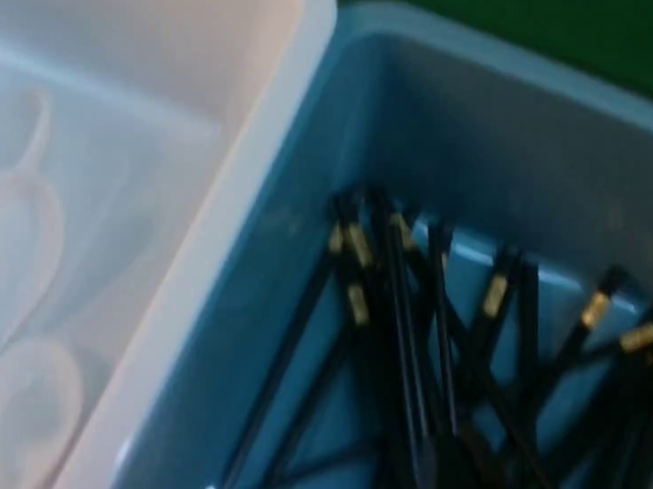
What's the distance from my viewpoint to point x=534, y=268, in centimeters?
36.8
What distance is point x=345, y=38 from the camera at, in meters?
0.293
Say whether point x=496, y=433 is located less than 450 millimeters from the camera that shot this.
yes
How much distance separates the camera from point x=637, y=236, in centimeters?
34.2
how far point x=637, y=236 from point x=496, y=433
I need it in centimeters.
10.1
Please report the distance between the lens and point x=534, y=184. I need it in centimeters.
33.9
